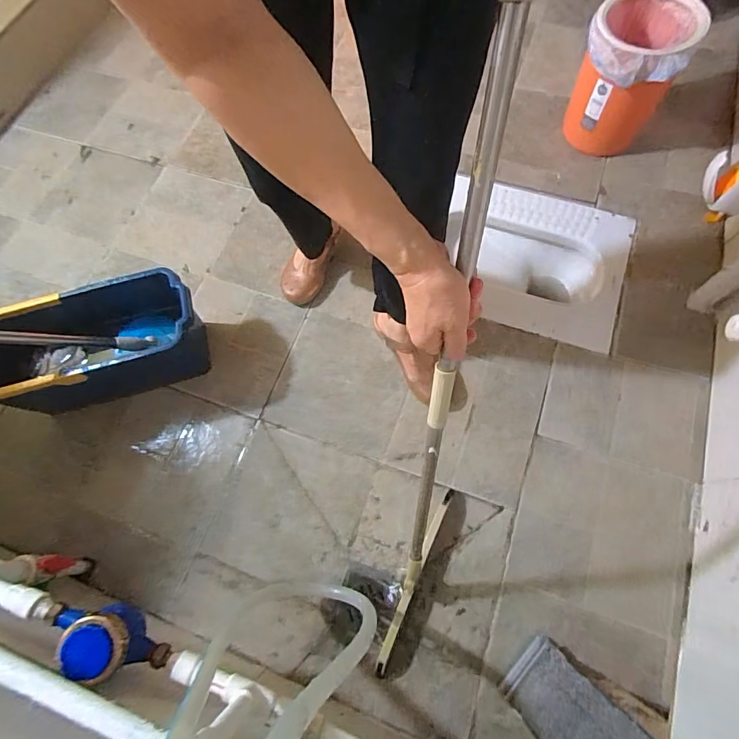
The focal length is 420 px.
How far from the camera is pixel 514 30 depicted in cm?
27.5

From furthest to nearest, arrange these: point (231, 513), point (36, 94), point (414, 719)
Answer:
point (36, 94), point (231, 513), point (414, 719)

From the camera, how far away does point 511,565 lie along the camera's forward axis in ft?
2.716

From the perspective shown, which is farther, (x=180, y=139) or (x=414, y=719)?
(x=180, y=139)

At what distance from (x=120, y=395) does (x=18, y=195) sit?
2.387 feet

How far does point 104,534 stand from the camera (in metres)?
0.878

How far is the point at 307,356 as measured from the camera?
101.2cm

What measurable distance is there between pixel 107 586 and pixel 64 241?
35.63 inches

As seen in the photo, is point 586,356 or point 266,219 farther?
point 266,219

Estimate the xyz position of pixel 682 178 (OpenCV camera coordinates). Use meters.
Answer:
(0.796, -0.485, 1.078)

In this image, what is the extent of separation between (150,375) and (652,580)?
1142 millimetres

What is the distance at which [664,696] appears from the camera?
726 millimetres

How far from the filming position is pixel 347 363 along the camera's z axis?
99.6cm

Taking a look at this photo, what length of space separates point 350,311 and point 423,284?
687mm

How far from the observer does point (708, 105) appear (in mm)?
1235

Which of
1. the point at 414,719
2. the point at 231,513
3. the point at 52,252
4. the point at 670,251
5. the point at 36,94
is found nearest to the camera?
the point at 414,719

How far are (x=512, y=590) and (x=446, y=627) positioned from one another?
14.5 centimetres

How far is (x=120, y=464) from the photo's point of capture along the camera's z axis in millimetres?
925

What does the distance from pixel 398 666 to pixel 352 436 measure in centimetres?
43.2

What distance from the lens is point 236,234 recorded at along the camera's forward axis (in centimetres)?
113.5

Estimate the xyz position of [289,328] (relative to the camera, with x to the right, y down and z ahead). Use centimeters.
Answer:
(-19.7, -10.0, 103.8)

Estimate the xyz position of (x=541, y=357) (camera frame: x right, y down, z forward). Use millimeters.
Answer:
(393, -27, 967)

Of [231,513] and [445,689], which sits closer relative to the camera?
[445,689]
